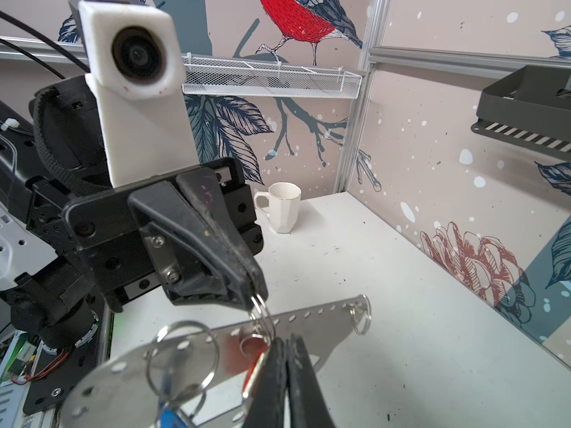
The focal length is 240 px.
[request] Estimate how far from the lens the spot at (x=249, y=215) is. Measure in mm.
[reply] Roughly 177 millimeters from the viewpoint.
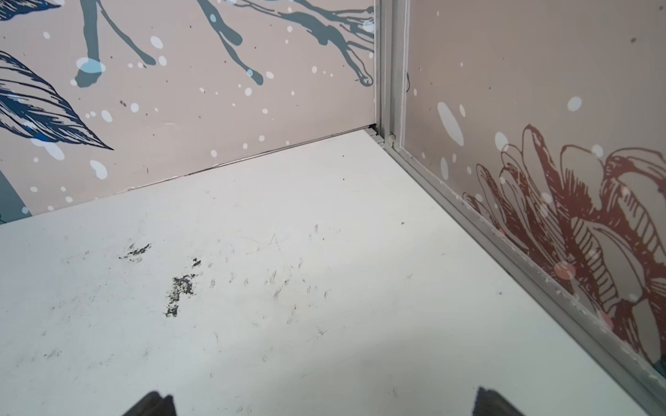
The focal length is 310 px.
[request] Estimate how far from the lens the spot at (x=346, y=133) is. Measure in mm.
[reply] Roughly 549 millimeters from the viewpoint.
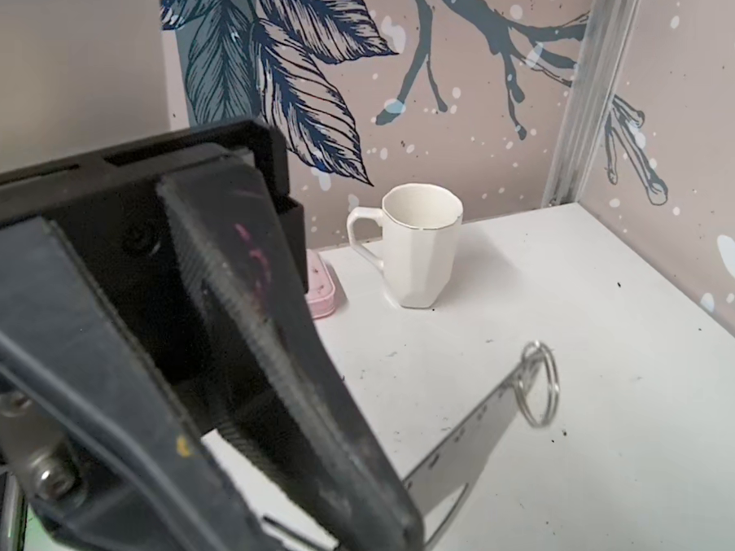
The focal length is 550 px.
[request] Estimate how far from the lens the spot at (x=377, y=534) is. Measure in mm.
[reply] Roughly 84 millimeters from the viewpoint.
